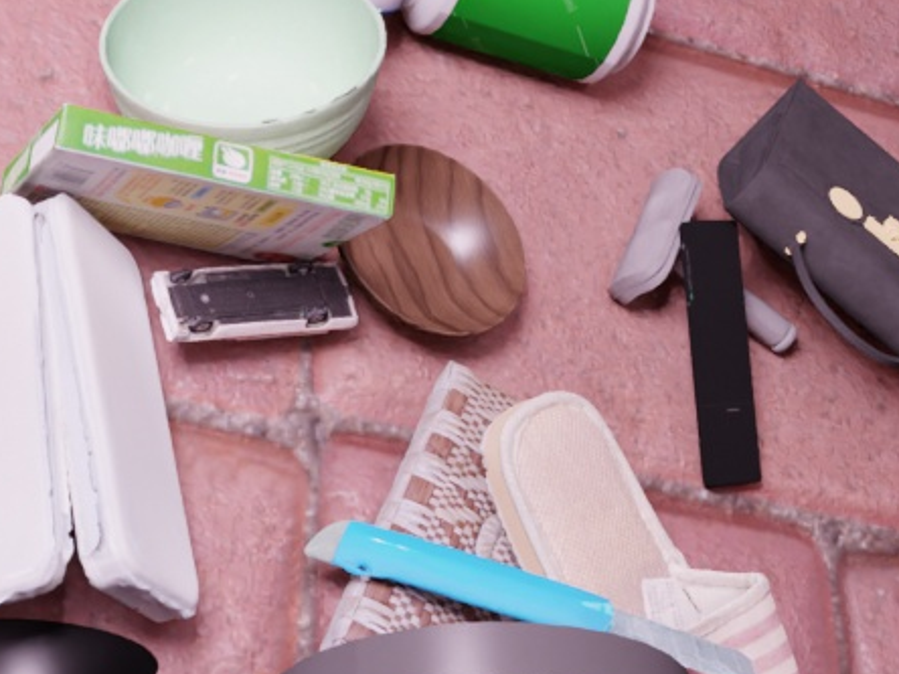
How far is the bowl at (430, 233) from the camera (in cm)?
102.1
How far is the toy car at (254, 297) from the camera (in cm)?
96.5
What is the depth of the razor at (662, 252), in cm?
108.9
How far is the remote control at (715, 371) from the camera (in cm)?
104.7
